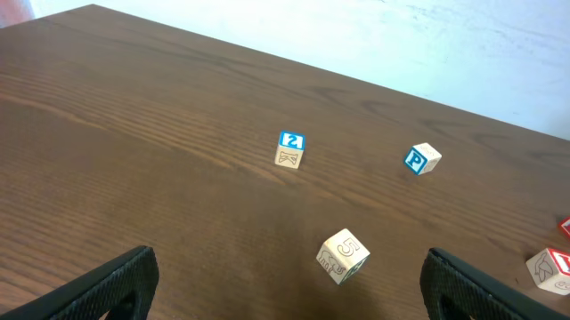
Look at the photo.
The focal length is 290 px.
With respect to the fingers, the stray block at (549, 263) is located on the right.
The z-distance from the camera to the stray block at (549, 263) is 11.1 in.
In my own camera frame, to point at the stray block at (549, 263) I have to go down.
